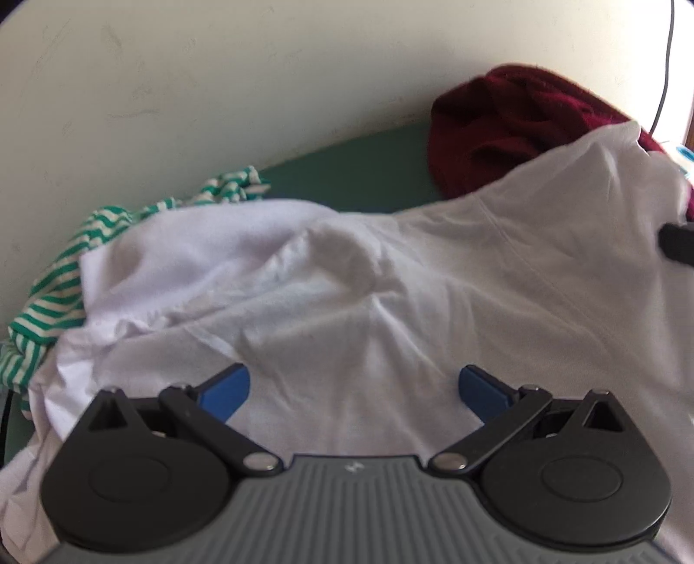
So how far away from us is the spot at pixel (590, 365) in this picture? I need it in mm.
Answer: Approx. 131 mm
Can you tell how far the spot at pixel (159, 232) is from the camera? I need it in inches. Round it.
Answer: Approx. 7 in
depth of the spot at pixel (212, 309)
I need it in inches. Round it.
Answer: Approx. 7 in
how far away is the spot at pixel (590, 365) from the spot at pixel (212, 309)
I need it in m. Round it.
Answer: Approx. 0.21 m
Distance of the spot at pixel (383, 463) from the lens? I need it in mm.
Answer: Approx. 61 mm
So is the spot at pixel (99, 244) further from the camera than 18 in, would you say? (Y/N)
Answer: N
